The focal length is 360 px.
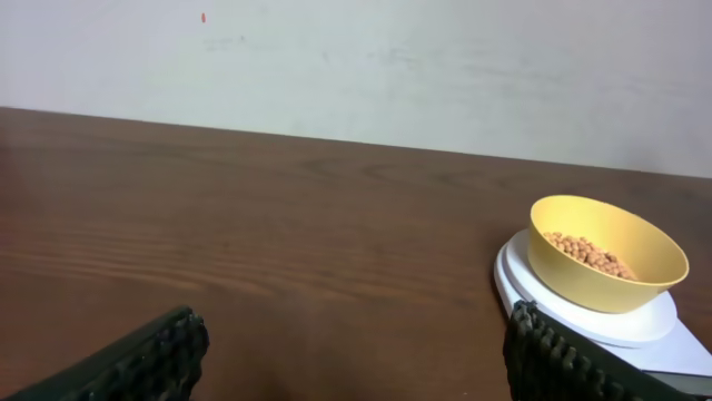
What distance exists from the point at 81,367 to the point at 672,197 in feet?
2.49

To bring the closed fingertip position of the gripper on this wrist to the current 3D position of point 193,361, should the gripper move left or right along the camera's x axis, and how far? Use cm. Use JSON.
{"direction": "left", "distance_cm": 4.1}

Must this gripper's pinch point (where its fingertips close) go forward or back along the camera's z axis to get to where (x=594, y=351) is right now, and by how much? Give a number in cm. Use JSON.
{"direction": "back", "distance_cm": 2.7}

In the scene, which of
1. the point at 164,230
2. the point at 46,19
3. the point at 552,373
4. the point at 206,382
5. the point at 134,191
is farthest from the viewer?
the point at 46,19

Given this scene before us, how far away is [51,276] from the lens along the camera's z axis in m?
0.30

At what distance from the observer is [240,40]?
0.53 metres

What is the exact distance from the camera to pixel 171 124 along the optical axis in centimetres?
58.6

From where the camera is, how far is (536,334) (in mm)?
82

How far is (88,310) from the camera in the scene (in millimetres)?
275

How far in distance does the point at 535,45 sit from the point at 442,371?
498 millimetres

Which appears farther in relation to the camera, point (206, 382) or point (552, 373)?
point (206, 382)

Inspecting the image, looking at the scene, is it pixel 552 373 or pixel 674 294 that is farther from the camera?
pixel 674 294

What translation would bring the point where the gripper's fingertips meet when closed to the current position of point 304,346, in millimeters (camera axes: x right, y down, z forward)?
(-40, 75, 176)

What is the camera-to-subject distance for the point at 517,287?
314mm

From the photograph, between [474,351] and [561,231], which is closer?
[474,351]

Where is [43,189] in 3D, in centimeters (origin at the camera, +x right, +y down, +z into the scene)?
(-34.9, -1.3, 39.5)

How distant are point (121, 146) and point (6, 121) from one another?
0.19 meters

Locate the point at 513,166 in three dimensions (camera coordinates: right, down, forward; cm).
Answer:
(25.9, -6.0, 60.5)

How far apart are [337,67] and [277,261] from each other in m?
0.33

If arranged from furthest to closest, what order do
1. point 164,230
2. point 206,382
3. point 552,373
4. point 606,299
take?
point 164,230
point 606,299
point 206,382
point 552,373

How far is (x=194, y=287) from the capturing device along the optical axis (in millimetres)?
306

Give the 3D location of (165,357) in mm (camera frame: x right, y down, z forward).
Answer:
(-41, 33, 76)

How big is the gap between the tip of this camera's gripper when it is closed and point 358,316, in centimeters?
21.6

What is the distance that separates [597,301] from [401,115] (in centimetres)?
40.1

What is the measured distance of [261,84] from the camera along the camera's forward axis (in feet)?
1.84

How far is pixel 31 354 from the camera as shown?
240 millimetres

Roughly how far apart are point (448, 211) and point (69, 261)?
0.40 metres
